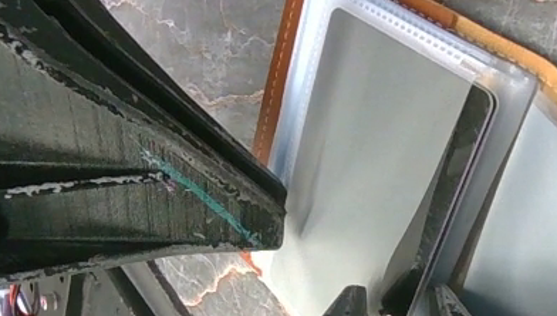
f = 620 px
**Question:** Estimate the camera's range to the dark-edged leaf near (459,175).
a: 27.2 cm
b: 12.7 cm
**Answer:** b

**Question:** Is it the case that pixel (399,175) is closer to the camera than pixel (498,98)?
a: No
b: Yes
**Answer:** a

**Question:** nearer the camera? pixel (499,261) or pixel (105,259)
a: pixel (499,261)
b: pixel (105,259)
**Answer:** a

